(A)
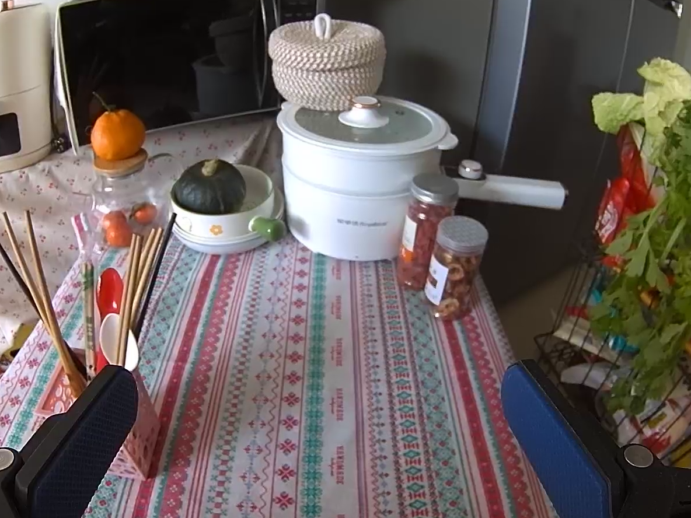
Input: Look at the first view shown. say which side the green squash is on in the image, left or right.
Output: left
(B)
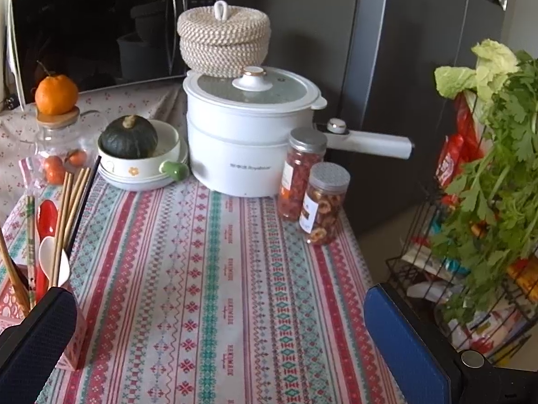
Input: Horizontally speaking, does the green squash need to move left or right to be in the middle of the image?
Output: right
